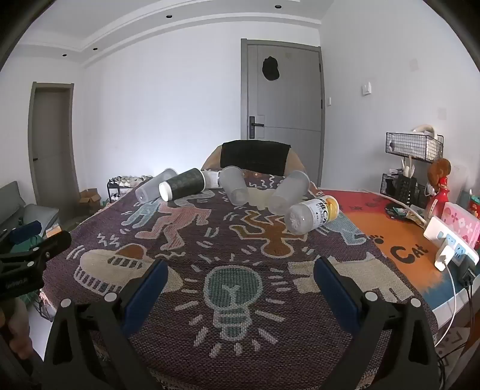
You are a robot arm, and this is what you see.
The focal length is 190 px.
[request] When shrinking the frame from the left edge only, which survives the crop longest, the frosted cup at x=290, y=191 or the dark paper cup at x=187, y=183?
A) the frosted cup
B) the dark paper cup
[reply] A) the frosted cup
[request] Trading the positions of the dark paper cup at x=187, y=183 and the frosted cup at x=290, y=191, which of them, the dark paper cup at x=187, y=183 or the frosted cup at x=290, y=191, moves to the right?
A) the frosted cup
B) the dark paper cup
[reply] B) the dark paper cup
